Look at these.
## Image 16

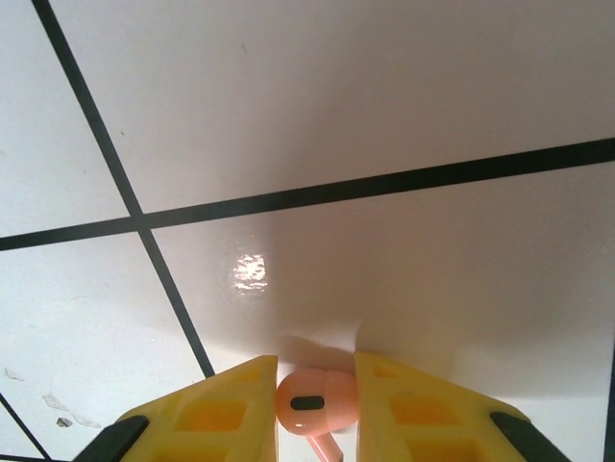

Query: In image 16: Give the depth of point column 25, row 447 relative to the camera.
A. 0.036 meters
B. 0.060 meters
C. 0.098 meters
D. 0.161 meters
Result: D
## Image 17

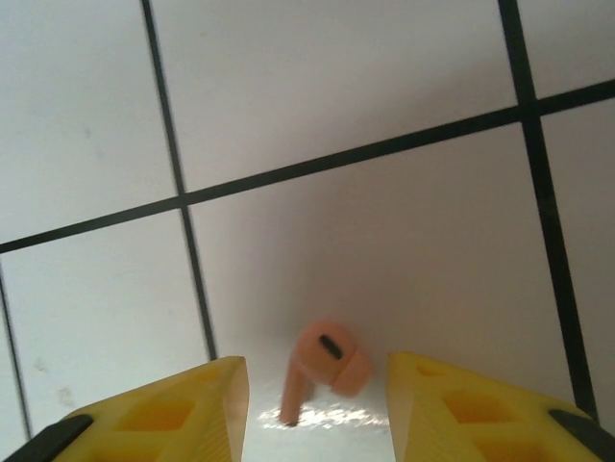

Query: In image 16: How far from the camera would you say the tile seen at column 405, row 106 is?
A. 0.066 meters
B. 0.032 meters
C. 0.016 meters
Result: A
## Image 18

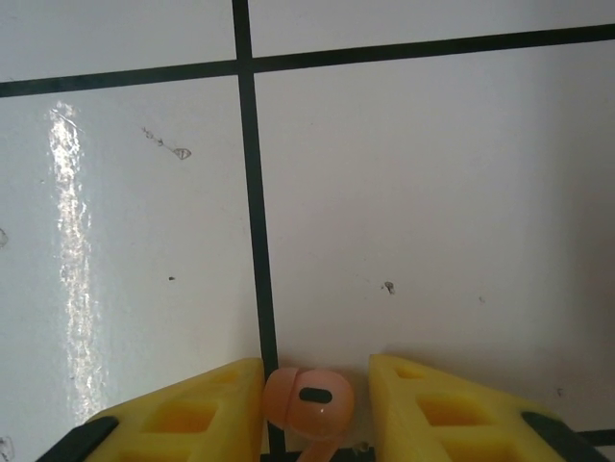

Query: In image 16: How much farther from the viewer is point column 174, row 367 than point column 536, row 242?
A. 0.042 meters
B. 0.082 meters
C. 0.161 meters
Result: A
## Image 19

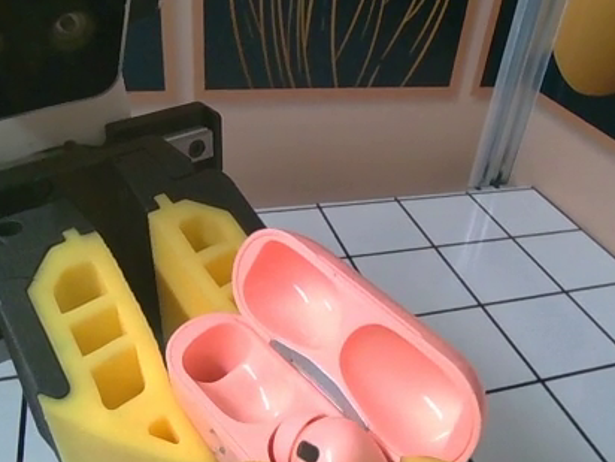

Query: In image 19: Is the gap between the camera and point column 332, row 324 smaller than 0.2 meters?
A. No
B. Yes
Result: B
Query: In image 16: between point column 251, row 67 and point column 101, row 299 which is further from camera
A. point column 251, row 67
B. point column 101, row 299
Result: B
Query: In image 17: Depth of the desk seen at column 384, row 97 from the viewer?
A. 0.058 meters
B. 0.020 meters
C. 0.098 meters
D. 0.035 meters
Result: C
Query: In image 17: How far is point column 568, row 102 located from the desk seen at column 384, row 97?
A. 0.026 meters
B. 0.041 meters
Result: B
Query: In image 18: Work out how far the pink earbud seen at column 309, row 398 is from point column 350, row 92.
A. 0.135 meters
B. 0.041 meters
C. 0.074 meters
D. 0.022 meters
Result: C
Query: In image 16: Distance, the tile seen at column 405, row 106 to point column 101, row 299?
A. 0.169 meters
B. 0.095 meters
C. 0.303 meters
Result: B
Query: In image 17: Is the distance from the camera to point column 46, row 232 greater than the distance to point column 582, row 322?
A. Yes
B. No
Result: A
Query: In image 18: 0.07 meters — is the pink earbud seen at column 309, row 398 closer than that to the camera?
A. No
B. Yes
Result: A
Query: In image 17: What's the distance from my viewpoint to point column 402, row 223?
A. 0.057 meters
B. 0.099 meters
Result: B
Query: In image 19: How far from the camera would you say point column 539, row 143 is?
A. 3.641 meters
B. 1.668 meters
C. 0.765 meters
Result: C
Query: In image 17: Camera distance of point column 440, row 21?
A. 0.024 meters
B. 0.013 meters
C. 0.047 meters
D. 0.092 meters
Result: D
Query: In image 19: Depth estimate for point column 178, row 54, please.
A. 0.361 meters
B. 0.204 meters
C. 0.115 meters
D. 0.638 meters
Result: D
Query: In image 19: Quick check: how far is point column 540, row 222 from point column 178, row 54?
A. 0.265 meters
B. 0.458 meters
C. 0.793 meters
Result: B
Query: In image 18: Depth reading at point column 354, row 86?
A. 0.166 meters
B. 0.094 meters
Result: B
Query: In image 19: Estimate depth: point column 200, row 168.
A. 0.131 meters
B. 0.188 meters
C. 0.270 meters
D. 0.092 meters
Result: B
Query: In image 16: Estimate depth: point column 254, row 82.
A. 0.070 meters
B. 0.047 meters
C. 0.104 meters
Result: A
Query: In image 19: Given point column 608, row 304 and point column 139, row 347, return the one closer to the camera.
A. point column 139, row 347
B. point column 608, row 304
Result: A
